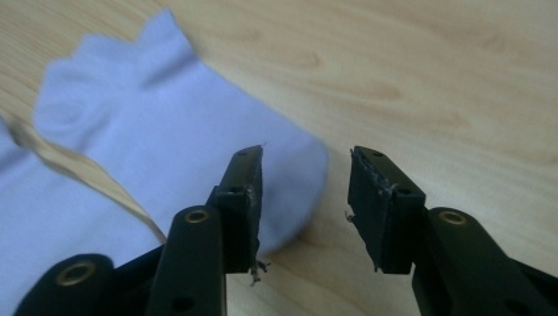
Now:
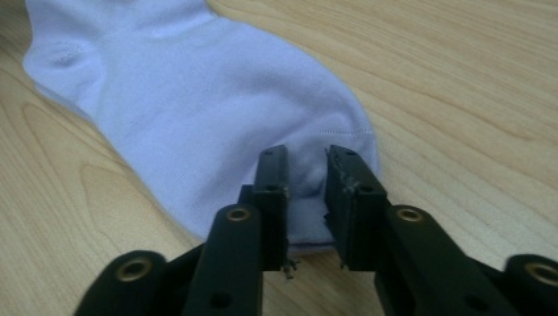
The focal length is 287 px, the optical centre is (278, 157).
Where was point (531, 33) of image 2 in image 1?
[335, 129]
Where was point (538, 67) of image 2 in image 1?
[338, 167]
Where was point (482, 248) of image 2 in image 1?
out of view
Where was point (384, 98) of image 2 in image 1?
hidden
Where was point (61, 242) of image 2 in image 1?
out of view
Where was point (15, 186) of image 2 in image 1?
out of view
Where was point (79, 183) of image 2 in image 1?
out of view
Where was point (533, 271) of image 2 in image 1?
on the gripper
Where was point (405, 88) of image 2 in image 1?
hidden
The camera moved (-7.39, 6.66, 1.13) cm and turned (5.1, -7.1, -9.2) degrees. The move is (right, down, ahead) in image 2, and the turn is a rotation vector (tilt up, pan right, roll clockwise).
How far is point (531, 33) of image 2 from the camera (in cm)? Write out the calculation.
Same point in image 1: (335, 129)
Lens distortion: small
Corrected for the turn = (335, 129) rotated by (-5.1, 7.1, 9.2) degrees = (375, 167)
Disparity in x = 375 − 531 = -156 px
Pixels from centre = 375 − 278 = 97 px
Depth = (focal length × move right − pixels from centre × move ahead) / disparity = (287 × (-7.39) − 97 × 1.13) / (-156) = (-2120.93 − 109.61) / (-156) = -2230.54 / (-156) = 14.3 cm
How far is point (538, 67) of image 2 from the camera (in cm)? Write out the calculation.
Same point in image 1: (338, 167)
Lens distortion: small
Corrected for the turn = (338, 167) rotated by (-5.1, 7.1, 9.2) degrees = (372, 206)
Disparity in x = 372 − 538 = -166 px
Pixels from centre = 372 − 278 = 94 px
Depth = (focal length × move right − pixels from centre × move ahead) / disparity = (287 × (-7.39) − 94 × 1.13) / (-166) = (-2120.93 − 106.22) / (-166) = -2227.15 / (-166) = 13.4 cm
